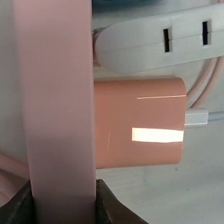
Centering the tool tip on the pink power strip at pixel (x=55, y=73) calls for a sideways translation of 0.2 cm left.
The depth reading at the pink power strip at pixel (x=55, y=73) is 9.6 cm.
